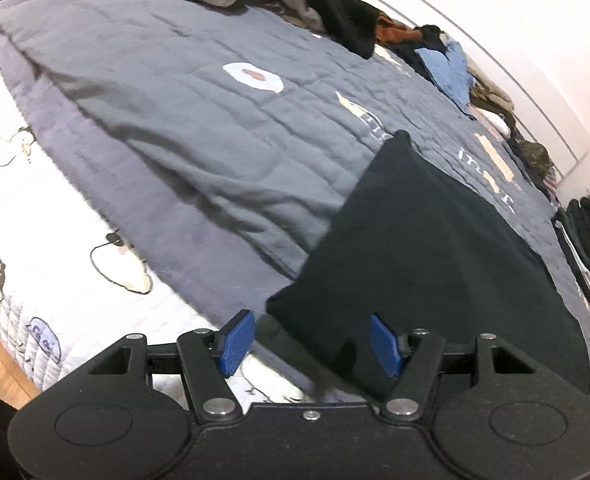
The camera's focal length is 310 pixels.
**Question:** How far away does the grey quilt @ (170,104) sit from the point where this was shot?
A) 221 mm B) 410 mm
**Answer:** A) 221 mm

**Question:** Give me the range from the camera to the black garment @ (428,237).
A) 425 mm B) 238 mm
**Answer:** B) 238 mm

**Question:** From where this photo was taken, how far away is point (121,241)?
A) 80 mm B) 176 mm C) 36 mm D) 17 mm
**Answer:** B) 176 mm

